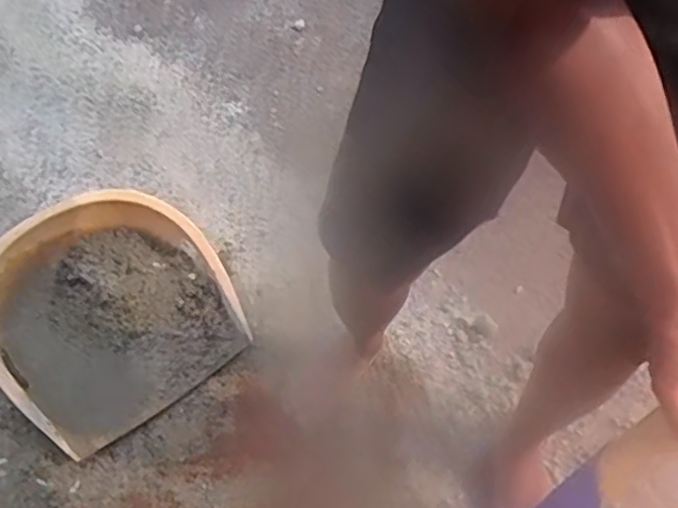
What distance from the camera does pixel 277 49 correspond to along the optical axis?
1.58 m

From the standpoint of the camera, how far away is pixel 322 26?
1618mm

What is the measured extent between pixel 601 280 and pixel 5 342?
0.93 meters

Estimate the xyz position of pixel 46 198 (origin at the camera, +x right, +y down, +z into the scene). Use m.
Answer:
(-0.596, -0.113, 1.364)

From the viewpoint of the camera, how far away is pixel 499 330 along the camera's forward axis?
49.88 inches

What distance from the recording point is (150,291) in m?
1.23

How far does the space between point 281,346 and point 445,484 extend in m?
0.37

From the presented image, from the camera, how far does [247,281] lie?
1281 mm

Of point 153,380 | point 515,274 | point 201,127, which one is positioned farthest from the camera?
point 201,127

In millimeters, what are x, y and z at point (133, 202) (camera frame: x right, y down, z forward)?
(-376, -94, 1229)

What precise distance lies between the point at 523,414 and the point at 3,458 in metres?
0.84

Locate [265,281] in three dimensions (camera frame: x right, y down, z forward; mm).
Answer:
(-140, 53, 1280)

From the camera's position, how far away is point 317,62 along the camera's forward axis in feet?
5.12

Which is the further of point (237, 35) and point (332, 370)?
point (237, 35)

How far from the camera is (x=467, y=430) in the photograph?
3.893ft

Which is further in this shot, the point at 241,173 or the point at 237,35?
the point at 237,35

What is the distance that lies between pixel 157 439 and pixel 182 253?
0.34 m

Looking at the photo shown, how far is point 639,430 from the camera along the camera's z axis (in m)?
0.56

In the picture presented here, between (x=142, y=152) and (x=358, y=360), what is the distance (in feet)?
2.09

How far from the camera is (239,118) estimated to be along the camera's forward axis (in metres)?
1.47

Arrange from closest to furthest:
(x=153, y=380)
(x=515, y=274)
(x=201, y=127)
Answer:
(x=153, y=380) < (x=515, y=274) < (x=201, y=127)

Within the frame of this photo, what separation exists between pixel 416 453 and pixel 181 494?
0.40m
